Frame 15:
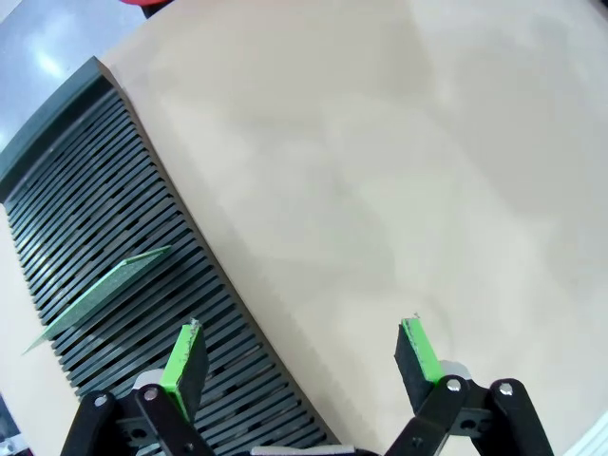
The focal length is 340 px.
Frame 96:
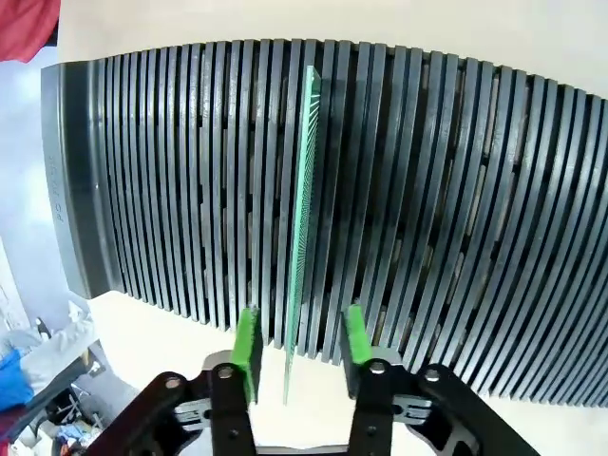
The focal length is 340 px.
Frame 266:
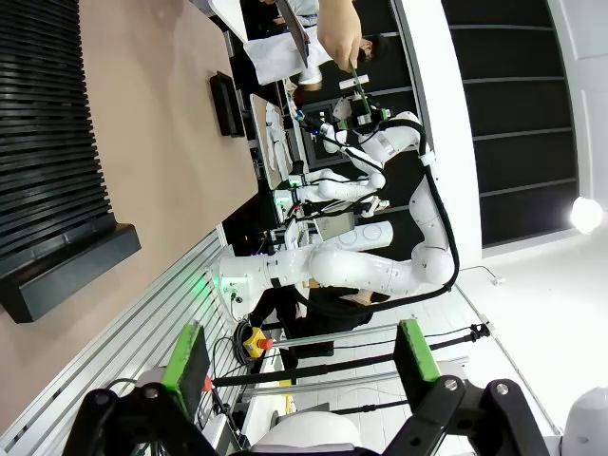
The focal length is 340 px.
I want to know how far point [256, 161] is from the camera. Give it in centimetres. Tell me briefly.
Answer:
Seen from the camera, point [256, 161] lies at a depth of 207.5 centimetres.
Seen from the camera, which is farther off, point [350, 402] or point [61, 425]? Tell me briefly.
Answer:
In this photo, of point [350, 402] and point [61, 425], the more distant one is point [350, 402].
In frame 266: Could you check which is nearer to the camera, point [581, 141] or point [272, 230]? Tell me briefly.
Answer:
Of point [581, 141] and point [272, 230], the shallower in depth is point [272, 230].
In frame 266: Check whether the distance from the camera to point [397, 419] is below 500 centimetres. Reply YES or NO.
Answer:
YES
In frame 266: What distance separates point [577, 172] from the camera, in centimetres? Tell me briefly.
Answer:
Along the camera's viewing axis, point [577, 172] is 451.4 centimetres out.
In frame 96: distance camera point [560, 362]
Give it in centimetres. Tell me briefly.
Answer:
Point [560, 362] is at a depth of 15.3 centimetres.
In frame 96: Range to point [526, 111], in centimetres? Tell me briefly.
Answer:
The distance from the camera to point [526, 111] is 12.5 centimetres.
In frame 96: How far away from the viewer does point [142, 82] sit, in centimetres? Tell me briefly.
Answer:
The range from the camera to point [142, 82] is 17.6 centimetres.
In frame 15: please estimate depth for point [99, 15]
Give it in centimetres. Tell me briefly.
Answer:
Looking through the camera, point [99, 15] is about 131.1 centimetres away.
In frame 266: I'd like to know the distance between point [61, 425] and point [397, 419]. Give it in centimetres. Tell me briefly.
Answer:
Straight-line distance, point [61, 425] to point [397, 419]: 302.7 centimetres.
